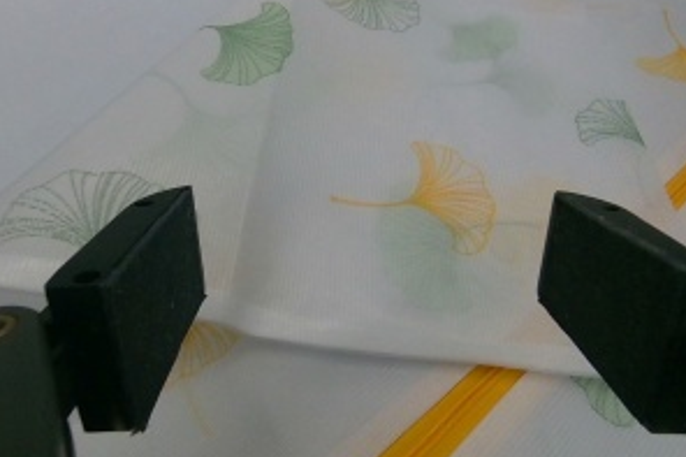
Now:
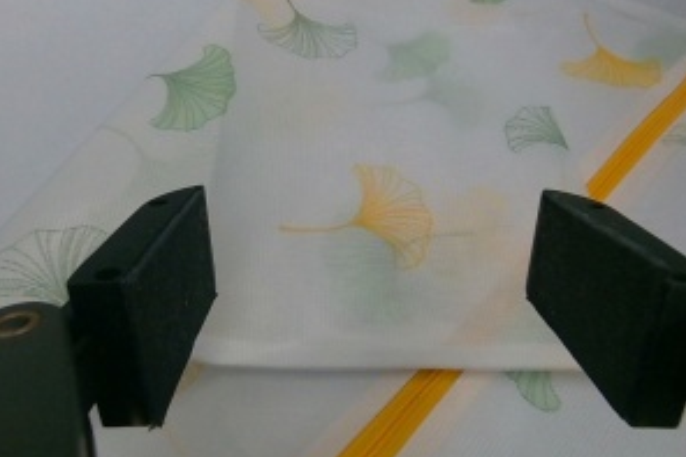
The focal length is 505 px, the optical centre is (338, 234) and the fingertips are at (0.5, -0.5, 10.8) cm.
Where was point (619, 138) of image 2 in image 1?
out of view
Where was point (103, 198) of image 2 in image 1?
[145, 145]
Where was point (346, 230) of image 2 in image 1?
[402, 208]
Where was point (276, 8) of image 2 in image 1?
out of view
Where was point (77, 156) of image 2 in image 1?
[121, 100]
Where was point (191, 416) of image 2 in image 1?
[222, 392]
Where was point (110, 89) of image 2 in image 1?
[161, 36]
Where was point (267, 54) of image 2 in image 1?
[326, 19]
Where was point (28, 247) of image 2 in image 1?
[62, 187]
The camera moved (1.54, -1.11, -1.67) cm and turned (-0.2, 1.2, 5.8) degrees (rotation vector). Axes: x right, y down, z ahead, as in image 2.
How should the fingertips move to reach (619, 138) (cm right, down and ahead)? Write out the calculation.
Match in image 1: out of view, so can't triangulate
Depth by eye ~ 24.0 cm
Right of the camera ~ 13.5 cm
Down from the camera ~ -4.6 cm
Offset = (right, down, depth) - fingertips = (13.5, -4.6, 24.0) - (0.5, -0.5, 10.8) = (13.0, -4.1, 13.2) cm
If I closed now, would that point be between the fingertips? no
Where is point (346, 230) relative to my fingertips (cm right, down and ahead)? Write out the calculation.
Match in image 1: (402, 208)
Lens distortion: small
Without the rotation = (402, 208) rotated by (0.2, -1.2, -5.8) degrees = (388, 201)
Parallax in x = 388 - 346 = 42 px
Pixels from centre = 388 - 338 = 50 px
Depth = (focal length * move right - pixels from centre * move ahead) / parallax = (505 * 1.54 - 50 * (-1.67)) / 42 = (777.7 - (-83.5)) / 42 = 861.2 / 42 = 20.5 cm
Right of the camera = (x - centre x) * depth / focal length = (346 - 338) * 20.5 / 505 = 0.3 cm
Down from the camera = (y - centre y) * depth / focal length = (230 - 234) * 20.5 / 505 = -0.2 cm
Offset = (right, down, depth) - fingertips = (0.3, -0.2, 20.5) - (0.5, -0.5, 10.8) = (-0.2, 0.3, 9.7) cm
If I closed now, would that point be between the fingertips? no
